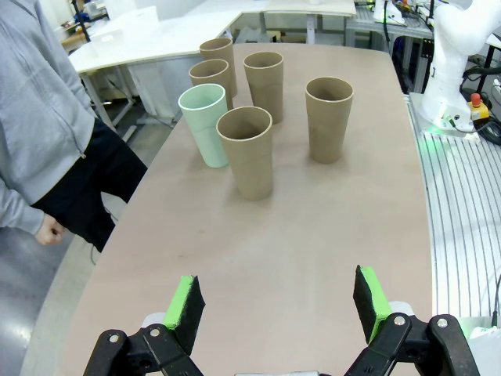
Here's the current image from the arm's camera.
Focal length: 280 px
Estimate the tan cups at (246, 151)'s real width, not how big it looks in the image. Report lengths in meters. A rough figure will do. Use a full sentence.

The estimated width of the tan cups at (246, 151) is 0.07 meters.

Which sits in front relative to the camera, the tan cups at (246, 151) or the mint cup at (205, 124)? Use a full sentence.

Between the tan cups at (246, 151) and the mint cup at (205, 124), the one more in the foreground is the tan cups.

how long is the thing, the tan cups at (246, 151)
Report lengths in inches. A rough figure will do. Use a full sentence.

Judging from the image, the tan cups at (246, 151) is about 7 inches long.

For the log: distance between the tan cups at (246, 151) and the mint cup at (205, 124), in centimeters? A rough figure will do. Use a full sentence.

A straight line from the tan cups at (246, 151) to the mint cup at (205, 124) would be 12 centimeters long.

